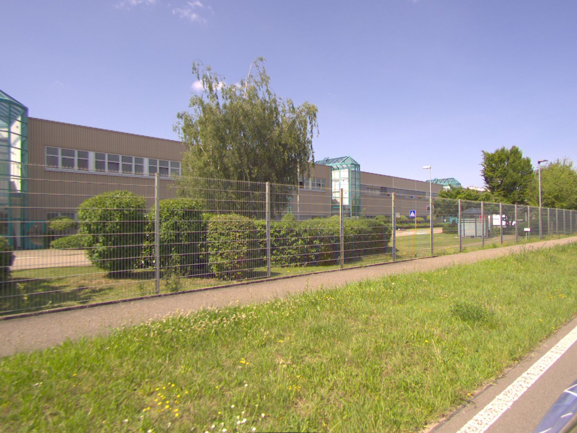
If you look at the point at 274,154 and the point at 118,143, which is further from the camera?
the point at 118,143

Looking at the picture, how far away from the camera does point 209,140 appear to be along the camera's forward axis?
1910 centimetres

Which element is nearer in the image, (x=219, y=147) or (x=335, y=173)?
(x=219, y=147)

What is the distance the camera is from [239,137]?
876 inches

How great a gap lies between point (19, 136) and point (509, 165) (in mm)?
50436

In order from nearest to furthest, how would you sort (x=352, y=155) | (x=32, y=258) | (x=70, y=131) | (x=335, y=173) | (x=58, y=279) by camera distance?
(x=58, y=279) < (x=32, y=258) < (x=70, y=131) < (x=352, y=155) < (x=335, y=173)

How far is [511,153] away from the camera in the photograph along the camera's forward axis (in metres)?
43.9

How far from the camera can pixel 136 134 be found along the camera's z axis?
35.2 metres

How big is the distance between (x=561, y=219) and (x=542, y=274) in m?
23.0

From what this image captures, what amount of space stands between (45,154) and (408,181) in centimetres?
6445

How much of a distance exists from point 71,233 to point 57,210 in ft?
1.27

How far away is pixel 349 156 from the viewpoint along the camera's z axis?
5703 centimetres

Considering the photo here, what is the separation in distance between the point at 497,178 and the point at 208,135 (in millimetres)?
38448

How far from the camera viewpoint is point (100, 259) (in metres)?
8.31

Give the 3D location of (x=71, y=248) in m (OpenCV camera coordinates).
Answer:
(-3.32, 0.47, 5.48)

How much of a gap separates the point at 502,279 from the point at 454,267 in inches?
44.1

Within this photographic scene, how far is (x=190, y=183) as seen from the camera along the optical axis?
63.1 feet

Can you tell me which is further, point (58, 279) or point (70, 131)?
point (70, 131)

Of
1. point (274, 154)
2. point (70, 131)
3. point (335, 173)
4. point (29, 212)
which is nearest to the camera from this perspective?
point (274, 154)

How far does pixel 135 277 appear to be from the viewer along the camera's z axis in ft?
27.7

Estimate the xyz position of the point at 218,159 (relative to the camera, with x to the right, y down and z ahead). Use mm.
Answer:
(-3659, -2879, 18707)

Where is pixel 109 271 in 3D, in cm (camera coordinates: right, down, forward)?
(-428, 126, 858)

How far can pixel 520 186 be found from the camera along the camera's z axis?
42.6m
